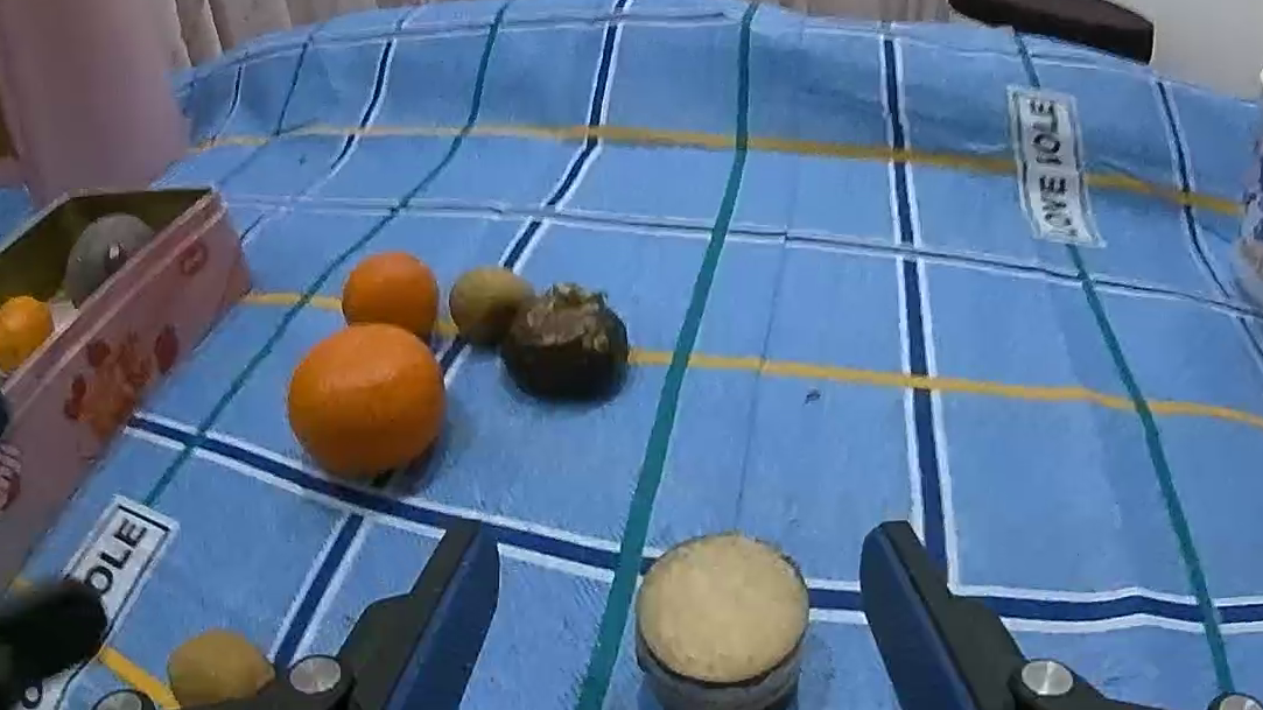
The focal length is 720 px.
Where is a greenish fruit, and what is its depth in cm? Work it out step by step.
Position in the image: (490, 303)
Edges: (458, 337), (506, 269)
Apparent span = sqrt((506 - 458)**2 + (337 - 269)**2) = 83 px
Physical span ~ 2.8 cm
Depth = focal length * physical span / apparent span = 720 * 2.8 / 83 = 24.3 cm
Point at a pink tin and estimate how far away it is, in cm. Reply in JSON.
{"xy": [120, 350], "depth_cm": 20.7}
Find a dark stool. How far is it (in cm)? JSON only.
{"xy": [1053, 18], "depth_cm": 153.5}
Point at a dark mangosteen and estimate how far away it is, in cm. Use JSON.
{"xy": [566, 341], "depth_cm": 21.0}
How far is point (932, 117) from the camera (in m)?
0.322
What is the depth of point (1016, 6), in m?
1.584
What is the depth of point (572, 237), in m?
0.290
